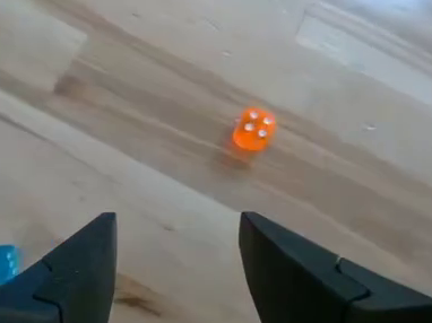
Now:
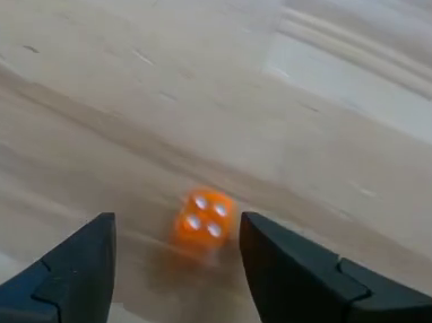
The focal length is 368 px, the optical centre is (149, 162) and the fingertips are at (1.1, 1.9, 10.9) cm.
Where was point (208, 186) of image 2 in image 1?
[256, 113]
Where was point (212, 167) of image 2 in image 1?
[258, 101]
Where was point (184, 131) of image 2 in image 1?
[240, 76]
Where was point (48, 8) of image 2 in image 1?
out of view
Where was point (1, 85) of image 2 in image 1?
[113, 37]
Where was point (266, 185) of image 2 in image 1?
[297, 117]
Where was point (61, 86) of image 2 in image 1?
[155, 41]
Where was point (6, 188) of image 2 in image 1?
[116, 105]
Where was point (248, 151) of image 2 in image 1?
[285, 93]
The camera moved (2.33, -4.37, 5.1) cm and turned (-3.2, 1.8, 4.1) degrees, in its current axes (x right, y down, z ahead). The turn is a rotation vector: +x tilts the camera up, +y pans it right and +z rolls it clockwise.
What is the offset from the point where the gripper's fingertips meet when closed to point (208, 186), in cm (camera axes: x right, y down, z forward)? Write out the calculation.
Same point in image 1: (256, 113)
Lens distortion: small
With the camera's turn undone = (256, 113) rotated by (3.2, -1.8, -4.1) degrees = (240, 85)
Disparity in y = 85 − 186 = -101 px
Pixels from centre = 85 − 162 = -77 px
Depth = (focal length × move down − pixels from centre × move ahead) ÷ disparity = (368 × (-4.37) − (-77) × 5.1) ÷ (-101) = (-1608.16 − (-392.7)) ÷ (-101) = -1215.46 ÷ (-101) = 12.0 cm
Right of the camera = (x − centre x) × depth ÷ focal length = (208 − 149) × 12.0 ÷ 368 = 1.9 cm
Down from the camera = (y − centre y) × depth ÷ focal length = (186 − 162) × 12.0 ÷ 368 = 0.8 cm
Offset = (right, down, depth) − fingertips = (1.9, 0.8, 12.0) − (1.1, 1.9, 10.9) = (0.8, -1.1, 1.1) cm
Between the fingers? maybe
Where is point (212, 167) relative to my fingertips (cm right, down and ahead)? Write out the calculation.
Same point in image 1: (258, 101)
Lens distortion: small
With the camera's turn undone = (258, 101) rotated by (3.2, -1.8, -4.1) degrees = (241, 73)
Disparity in y = 73 − 167 = -94 px
Pixels from centre = 73 − 162 = -89 px
Depth = (focal length × move down − pixels from centre × move ahead) ÷ disparity = (368 × (-4.37) − (-89) × 5.1) ÷ (-94) = (-1608.16 − (-453.9)) ÷ (-94) = -1154.26 ÷ (-94) = 12.3 cm
Right of the camera = (x − centre x) × depth ÷ focal length = (212 − 149) × 12.3 ÷ 368 = 2.1 cm
Down from the camera = (y − centre y) × depth ÷ focal length = (167 − 162) × 12.3 ÷ 368 = 0.2 cm
Offset = (right, down, depth) − fingertips = (2.1, 0.2, 12.3) − (1.1, 1.9, 10.9) = (1.0, -1.7, 1.4) cm
Between the fingers? no
